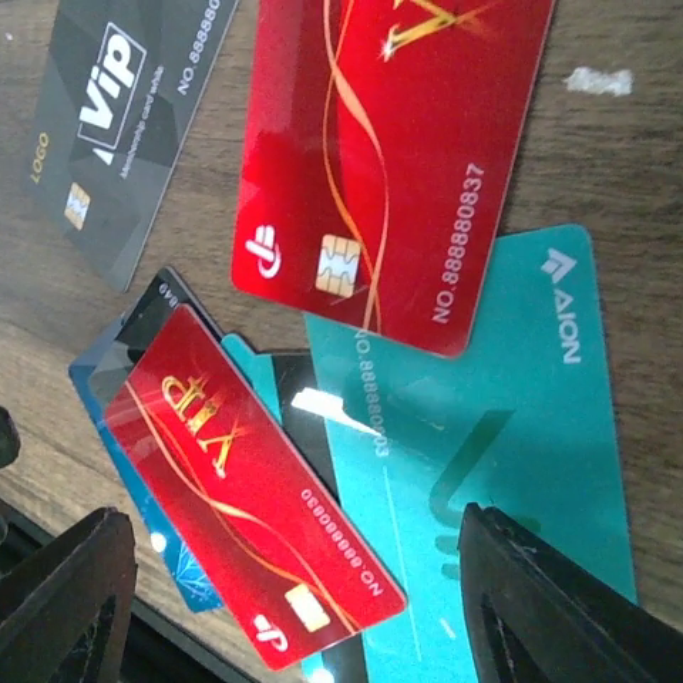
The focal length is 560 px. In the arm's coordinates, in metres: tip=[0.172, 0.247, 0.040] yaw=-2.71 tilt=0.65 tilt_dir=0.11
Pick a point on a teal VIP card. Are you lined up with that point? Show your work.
Teal VIP card: at (504, 426)
Going straight down, the gripper lands at: (371, 481)
Error right in the image: about 0.025 m
Error up in the image: about 0.018 m
Image right, in the arm's axes = (cos(yaw), sin(yaw)) = (cos(-2.71), sin(-2.71)) = (-0.908, -0.418)
Image up, in the arm's axes = (-sin(yaw), cos(yaw)) = (0.418, -0.908)
Move = error right * image right + error up * image up = 0.025 * (-0.908, -0.418) + 0.018 * (0.418, -0.908) = (-0.015, -0.027) m
New position = tip + move = (0.172, 0.247) + (-0.015, -0.027) = (0.157, 0.220) m
Distance to move = sqrt((-0.015)^2 + (-0.027)^2) = 0.031 m
Lined up (within 0.02 m)? 0.031 >= 0.02, so no
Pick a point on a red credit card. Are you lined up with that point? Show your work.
Red credit card: at (295, 572)
Going straight down, the gripper lands at: (371, 481)
Error right in the image: about -0.019 m
Error up in the image: about -0.030 m
Image right, in the arm's axes = (cos(yaw), sin(yaw)) = (cos(-2.71), sin(-2.71)) = (-0.908, -0.418)
Image up, in the arm's axes = (-sin(yaw), cos(yaw)) = (0.418, -0.908)
Move = error right * image right + error up * image up = -0.019 * (-0.908, -0.418) + (-0.030) * (0.418, -0.908) = (0.005, 0.035) m
New position = tip + move = (0.172, 0.247) + (0.005, 0.035) = (0.177, 0.282) m
Distance to move = sqrt(0.005^2 + 0.035^2) = 0.035 m
Lined up (within 0.02 m)? 0.035 >= 0.02, so no
